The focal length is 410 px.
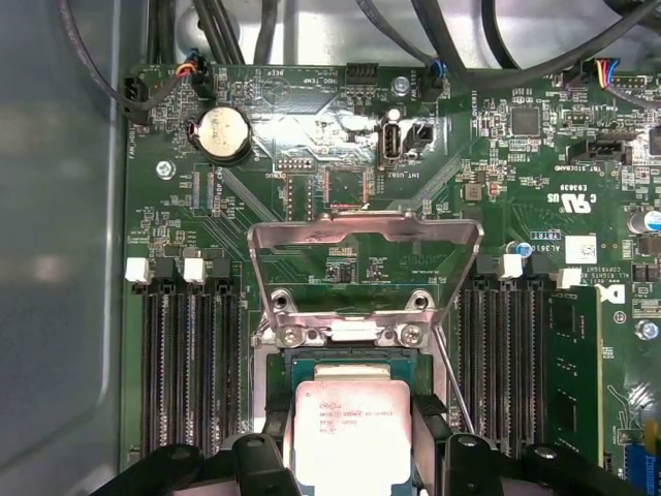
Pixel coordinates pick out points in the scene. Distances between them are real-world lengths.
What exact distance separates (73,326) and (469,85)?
0.543 feet

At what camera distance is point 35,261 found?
11.7 cm

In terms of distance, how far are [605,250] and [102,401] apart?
0.208m

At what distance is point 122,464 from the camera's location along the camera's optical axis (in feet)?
0.524

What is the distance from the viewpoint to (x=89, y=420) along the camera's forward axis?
144 mm

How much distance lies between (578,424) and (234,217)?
0.147 m

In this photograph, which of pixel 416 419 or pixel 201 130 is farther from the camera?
pixel 201 130

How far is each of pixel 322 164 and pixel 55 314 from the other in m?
0.107

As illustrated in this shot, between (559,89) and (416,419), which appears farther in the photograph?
(559,89)

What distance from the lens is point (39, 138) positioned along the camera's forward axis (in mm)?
118

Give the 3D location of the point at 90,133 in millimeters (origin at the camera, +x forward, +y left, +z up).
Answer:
(144, 85, 42)

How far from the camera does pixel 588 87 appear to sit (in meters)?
0.170

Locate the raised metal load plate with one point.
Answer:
(367, 252)

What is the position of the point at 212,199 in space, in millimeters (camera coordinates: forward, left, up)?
(165, 48, 21)

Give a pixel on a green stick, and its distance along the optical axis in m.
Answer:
[573,372], 0.143 m

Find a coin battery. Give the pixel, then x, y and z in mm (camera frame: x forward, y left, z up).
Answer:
(223,134), at (160, 42, 46)

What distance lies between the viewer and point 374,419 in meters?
0.146

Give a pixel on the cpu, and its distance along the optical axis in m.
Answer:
[351,439], 0.146 m

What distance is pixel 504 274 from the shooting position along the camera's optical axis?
0.485ft

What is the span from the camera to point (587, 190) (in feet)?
0.552
